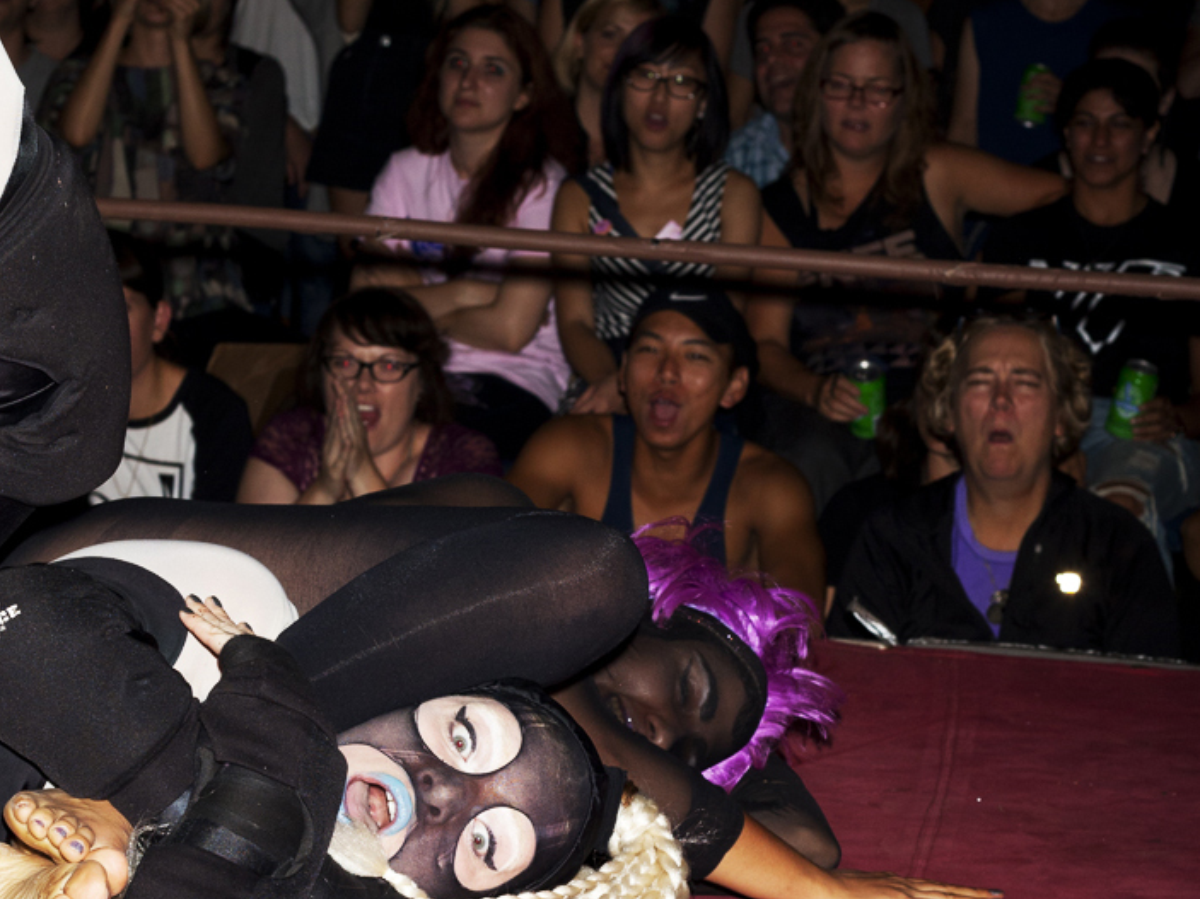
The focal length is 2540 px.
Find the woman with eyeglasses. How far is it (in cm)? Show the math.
Pixel: (864, 215)
Edge pixels: (816, 502), (908, 41)
Span in the image = √((908 - 816)² + (502 - 41)²) = 470 px
True span ≈ 79.1 cm
Distance = focal length × true span / span in the image = 2540 × 79.1 / 470 = 427.5 cm
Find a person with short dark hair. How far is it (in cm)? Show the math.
Pixel: (646, 197)
Edge pixels: (584, 411), (697, 26)
Span in the image = √((697 - 584)² + (411 - 26)²) = 401 px
True span ≈ 67.1 cm
Distance = focal length × true span / span in the image = 2540 × 67.1 / 401 = 425.0 cm
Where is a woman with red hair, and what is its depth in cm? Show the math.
Pixel: (483, 183)
Edge pixels: (477, 9), (507, 463)
Span in the image = √((507 - 477)² + (463 - 9)²) = 455 px
True span ≈ 77.5 cm
Distance = focal length × true span / span in the image = 2540 × 77.5 / 455 = 432.6 cm
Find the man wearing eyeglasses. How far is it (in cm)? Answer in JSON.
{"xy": [779, 74], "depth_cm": 458.1}
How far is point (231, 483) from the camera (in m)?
4.058
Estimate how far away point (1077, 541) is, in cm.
381.5
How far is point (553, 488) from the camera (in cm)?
398.1
